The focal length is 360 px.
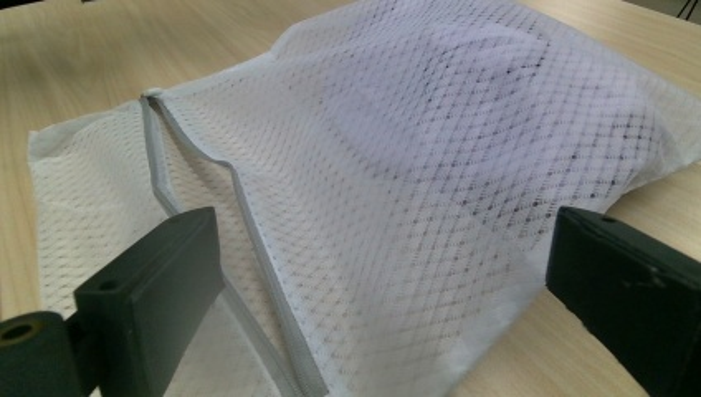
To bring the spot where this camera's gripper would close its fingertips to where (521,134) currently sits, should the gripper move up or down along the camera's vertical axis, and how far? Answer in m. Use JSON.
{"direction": "up", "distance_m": 0.039}

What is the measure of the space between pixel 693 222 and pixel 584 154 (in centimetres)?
9.7

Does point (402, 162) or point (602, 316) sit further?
point (402, 162)

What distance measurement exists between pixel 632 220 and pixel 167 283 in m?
0.234

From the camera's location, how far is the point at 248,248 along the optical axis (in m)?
0.189

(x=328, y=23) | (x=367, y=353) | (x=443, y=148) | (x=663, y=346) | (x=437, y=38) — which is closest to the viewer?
(x=663, y=346)

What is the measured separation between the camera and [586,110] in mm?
170

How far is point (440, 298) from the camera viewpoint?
15.4 centimetres

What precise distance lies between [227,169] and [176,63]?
0.163m

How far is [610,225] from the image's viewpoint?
0.265 ft

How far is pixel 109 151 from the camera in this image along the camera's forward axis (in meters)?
0.238

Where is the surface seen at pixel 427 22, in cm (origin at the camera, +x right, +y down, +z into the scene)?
(4.9, -11.1, 22.5)

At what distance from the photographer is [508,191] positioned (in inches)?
6.41

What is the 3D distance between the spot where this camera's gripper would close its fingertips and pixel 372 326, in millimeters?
65

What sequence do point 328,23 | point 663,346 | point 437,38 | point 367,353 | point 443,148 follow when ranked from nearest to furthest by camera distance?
point 663,346 → point 367,353 → point 443,148 → point 437,38 → point 328,23

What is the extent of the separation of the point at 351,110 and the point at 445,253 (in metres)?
0.112

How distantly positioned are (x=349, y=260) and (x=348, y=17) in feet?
0.715

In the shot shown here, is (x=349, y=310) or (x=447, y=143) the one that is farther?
(x=447, y=143)

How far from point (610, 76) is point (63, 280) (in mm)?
296

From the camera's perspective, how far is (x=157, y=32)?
14.13 inches

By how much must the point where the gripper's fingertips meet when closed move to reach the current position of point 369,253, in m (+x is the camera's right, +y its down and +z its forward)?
(0.001, 0.019, 0.064)

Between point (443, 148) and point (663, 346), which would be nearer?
point (663, 346)

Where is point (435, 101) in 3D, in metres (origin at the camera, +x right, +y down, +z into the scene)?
(0.047, -0.053, 0.194)

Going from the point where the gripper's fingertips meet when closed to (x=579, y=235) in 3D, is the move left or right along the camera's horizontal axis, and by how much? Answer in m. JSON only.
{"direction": "right", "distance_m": 0.045}

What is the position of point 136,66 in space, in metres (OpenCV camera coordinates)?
(-0.188, -0.117, 0.315)

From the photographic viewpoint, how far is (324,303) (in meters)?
0.166

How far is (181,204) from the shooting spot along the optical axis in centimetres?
20.7
